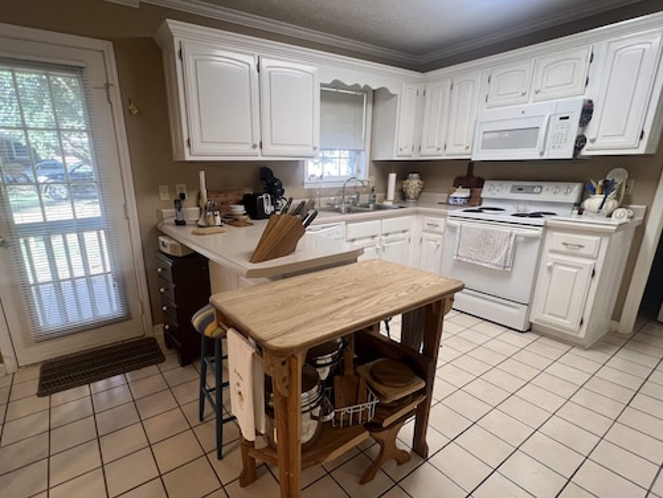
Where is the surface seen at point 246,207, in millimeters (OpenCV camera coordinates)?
(-742, -349, 2811)

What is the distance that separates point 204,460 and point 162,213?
5.87ft

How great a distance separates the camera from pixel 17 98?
1903 mm

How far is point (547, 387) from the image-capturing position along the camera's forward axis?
225cm

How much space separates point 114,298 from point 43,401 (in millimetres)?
822

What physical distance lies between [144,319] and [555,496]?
2.75 m

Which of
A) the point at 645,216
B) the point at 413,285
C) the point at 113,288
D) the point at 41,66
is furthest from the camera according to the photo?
the point at 645,216

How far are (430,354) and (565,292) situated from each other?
1.77 meters

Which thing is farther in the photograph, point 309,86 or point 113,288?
point 309,86

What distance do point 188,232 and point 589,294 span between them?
113 inches

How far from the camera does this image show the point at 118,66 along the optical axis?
222 cm

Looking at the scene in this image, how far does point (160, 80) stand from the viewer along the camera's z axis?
7.84 feet

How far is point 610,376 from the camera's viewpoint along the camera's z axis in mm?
2405

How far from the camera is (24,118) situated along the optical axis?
1.93 metres

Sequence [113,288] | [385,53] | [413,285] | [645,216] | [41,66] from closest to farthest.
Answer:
[413,285] < [41,66] < [113,288] < [645,216] < [385,53]

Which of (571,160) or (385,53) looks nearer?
(571,160)

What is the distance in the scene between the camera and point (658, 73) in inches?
98.4

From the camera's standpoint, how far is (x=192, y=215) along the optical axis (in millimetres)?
2597

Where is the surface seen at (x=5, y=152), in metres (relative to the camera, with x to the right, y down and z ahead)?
(-2.03, -0.60, 1.89)

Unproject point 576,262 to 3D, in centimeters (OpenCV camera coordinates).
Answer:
(176, 12, 267)

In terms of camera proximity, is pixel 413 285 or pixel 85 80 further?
pixel 85 80

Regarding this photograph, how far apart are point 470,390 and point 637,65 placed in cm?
244

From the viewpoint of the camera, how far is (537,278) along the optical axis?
9.41 feet
